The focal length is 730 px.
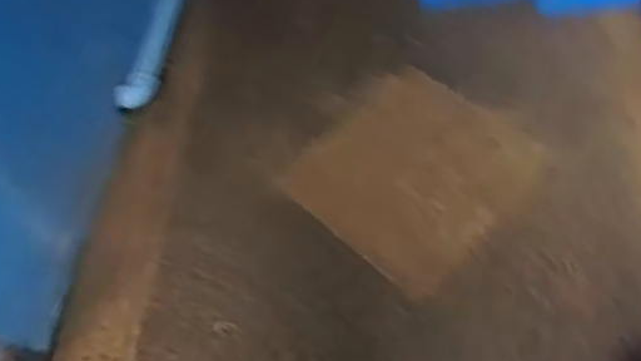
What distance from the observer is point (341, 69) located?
6.578 ft

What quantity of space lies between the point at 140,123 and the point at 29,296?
51.6 centimetres

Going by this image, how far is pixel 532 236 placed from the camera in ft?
5.07

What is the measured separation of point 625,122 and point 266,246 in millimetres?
890

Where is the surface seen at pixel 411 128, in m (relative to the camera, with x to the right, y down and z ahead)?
(0.220, -0.125, 1.727)

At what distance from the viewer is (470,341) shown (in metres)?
1.46

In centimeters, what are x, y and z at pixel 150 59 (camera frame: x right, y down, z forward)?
(-44.7, -33.3, 207.0)

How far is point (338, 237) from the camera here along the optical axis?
5.397ft

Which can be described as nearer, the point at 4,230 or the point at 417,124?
the point at 4,230

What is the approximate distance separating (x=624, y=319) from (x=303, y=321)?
0.65 metres

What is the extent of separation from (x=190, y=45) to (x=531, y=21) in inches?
35.67

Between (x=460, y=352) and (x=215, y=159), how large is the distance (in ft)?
2.35

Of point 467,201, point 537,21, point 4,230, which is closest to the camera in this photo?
point 4,230

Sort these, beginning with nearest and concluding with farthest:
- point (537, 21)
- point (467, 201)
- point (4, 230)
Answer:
point (4, 230), point (467, 201), point (537, 21)

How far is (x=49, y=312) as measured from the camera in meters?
1.59

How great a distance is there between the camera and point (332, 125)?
1.78 m

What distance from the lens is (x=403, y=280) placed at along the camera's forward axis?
61.28 inches

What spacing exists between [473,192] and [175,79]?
2.564 ft

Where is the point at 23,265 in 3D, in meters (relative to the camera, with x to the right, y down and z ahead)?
(-0.518, 0.145, 1.438)

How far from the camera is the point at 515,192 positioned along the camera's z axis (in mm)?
1615

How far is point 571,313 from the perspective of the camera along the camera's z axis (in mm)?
1406

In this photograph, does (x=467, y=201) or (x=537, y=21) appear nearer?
(x=467, y=201)
